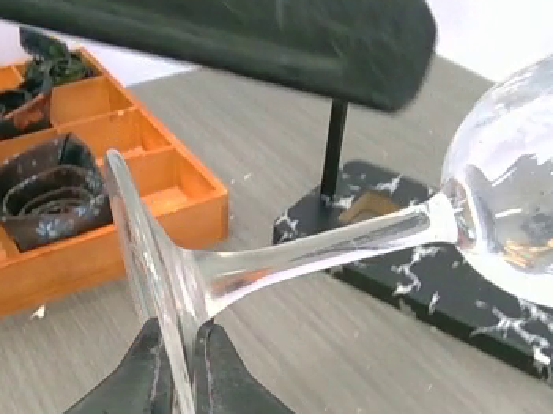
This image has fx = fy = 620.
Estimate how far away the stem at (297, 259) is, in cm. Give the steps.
Real size ≈ 6.3 cm
Opposite edges: (206, 286), (453, 215)
Size in pixels = √((453 - 206)² + (286 - 215)²) = 257 px
Distance from the camera = focal length · real size / size in pixels = 620 · 6.3 / 257 = 15.2 cm
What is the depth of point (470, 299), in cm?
43.8
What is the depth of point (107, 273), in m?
0.486
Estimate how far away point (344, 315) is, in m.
0.457
